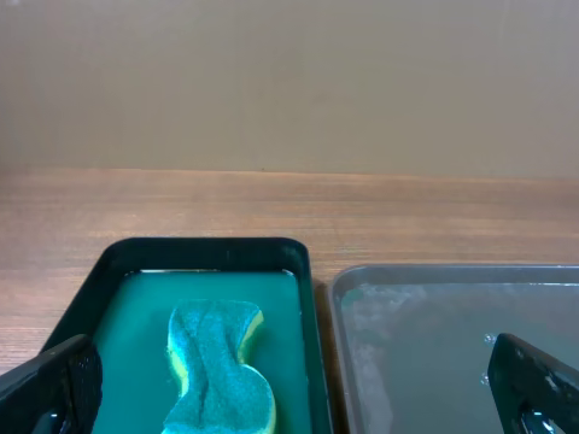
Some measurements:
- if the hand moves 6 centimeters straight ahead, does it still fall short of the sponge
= Yes.
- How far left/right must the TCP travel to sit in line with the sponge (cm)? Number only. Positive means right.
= -4.2
